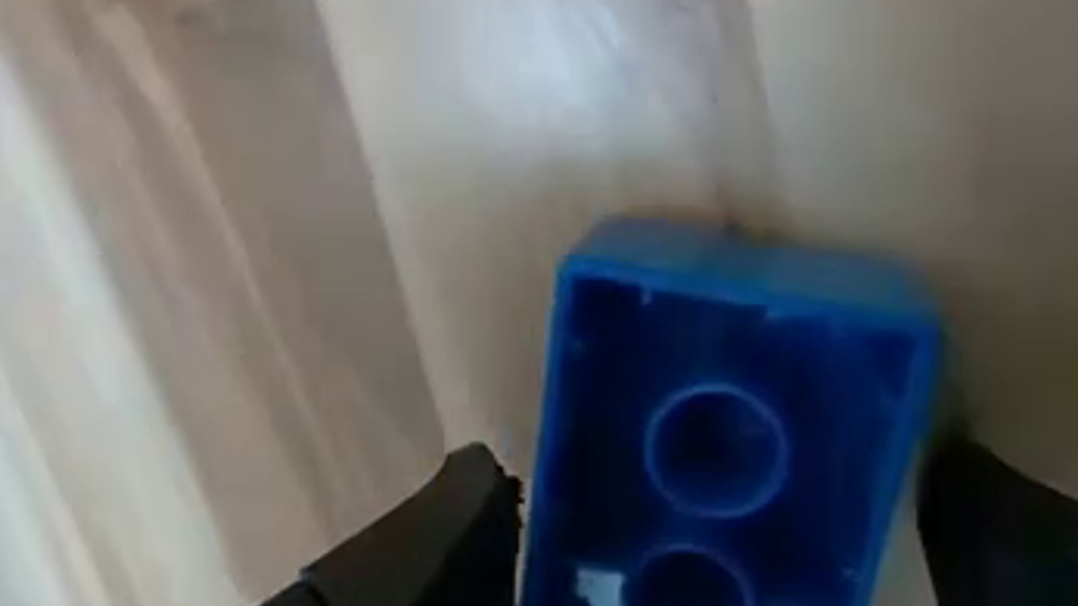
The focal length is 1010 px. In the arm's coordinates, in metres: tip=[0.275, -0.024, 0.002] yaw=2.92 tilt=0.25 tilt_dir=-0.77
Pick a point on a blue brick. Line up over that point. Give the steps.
Blue brick: pixel (712, 539)
Where the gripper would land: (720, 502)
Offset right in the image ≈ 0.002 m
Offset up in the image ≈ 0.002 m
Image right, in the arm's axes = (cos(yaw), sin(yaw)) = (cos(2.92), sin(2.92)) = (-0.976, 0.220)
Image up, in the arm's axes = (-sin(yaw), cos(yaw)) = (-0.220, -0.976)
Move = offset right × image right + offset up × image up = 0.002 × (-0.976, 0.220) + 0.002 × (-0.220, -0.976) = (-0.002, -0.002) m
Target = tip + move = (0.275, -0.024) + (-0.002, -0.002) = (0.273, -0.026) m
Distance to move = √((-0.002)² + (-0.002)²) = 0.003 m
Already lined up (within 0.02 m)? 0.003 < 0.02, so yes
